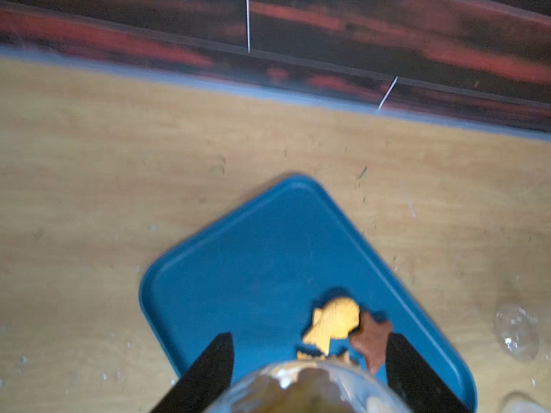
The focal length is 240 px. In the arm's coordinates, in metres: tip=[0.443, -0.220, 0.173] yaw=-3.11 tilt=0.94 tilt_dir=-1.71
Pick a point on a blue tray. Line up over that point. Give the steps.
Blue tray: pixel (245, 280)
Going straight down, the gripper lands at: (268, 340)
Error right in the image ≈ -0.027 m
Error up in the image ≈ 0.053 m
Image right, in the arm's axes = (cos(yaw), sin(yaw)) = (cos(-3.11), sin(-3.11)) = (-1.000, -0.032)
Image up, in the arm's axes = (-sin(yaw), cos(yaw)) = (0.032, -1.000)
Move = error right · image right + error up · image up = -0.027 · (-1.000, -0.032) + 0.053 · (0.032, -1.000) = (0.029, -0.052) m
New position = tip + move = (0.443, -0.220) + (0.029, -0.052) = (0.472, -0.272) m
Distance to move = √(0.029² + (-0.052)²) = 0.060 m
Lined up before the move (within 0.02 m)? 0.060 ≥ 0.02, so no
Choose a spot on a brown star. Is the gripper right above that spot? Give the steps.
Brown star: pixel (369, 340)
Going straight down, the gripper lands at: (268, 340)
Error right in the image ≈ 0.096 m
Error up in the image ≈ 0.000 m
Image right, in the arm's axes = (cos(yaw), sin(yaw)) = (cos(-3.11), sin(-3.11)) = (-1.000, -0.032)
Image up, in the arm's axes = (-sin(yaw), cos(yaw)) = (0.032, -1.000)
Move = error right · image right + error up · image up = 0.096 · (-1.000, -0.032) + 0.000 · (0.032, -1.000) = (-0.096, -0.003) m
New position = tip + move = (0.443, -0.220) + (-0.096, -0.003) = (0.347, -0.223) m
Distance to move = √((-0.096)² + (-0.003)²) = 0.096 m
Lined up (within 0.02 m)? 0.096 ≥ 0.02, so no
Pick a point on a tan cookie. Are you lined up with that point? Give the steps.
Tan cookie: pixel (336, 319)
Going straight down, the gripper lands at: (268, 340)
Error right in the image ≈ 0.064 m
Error up in the image ≈ 0.017 m
Image right, in the arm's axes = (cos(yaw), sin(yaw)) = (cos(-3.11), sin(-3.11)) = (-1.000, -0.032)
Image up, in the arm's axes = (-sin(yaw), cos(yaw)) = (0.032, -1.000)
Move = error right · image right + error up · image up = 0.064 · (-1.000, -0.032) + 0.017 · (0.032, -1.000) = (-0.063, -0.019) m
New position = tip + move = (0.443, -0.220) + (-0.063, -0.019) = (0.380, -0.239) m
Distance to move = √((-0.063)² + (-0.019)²) = 0.066 m
Lined up (within 0.02 m)? 0.066 ≥ 0.02, so no
